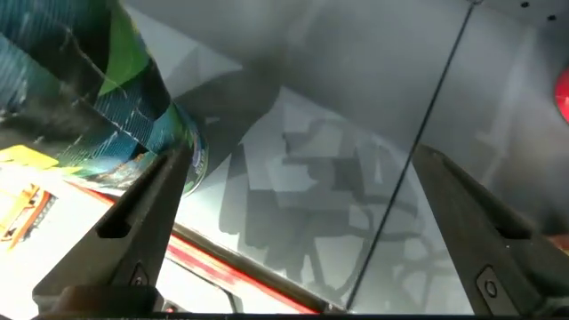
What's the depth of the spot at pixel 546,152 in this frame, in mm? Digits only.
244

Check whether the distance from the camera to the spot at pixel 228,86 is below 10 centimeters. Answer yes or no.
no

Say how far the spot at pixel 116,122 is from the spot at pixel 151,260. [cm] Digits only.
4.1

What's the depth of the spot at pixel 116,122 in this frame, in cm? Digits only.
8.5

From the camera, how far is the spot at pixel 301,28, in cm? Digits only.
25.5

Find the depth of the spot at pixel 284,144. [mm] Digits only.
224

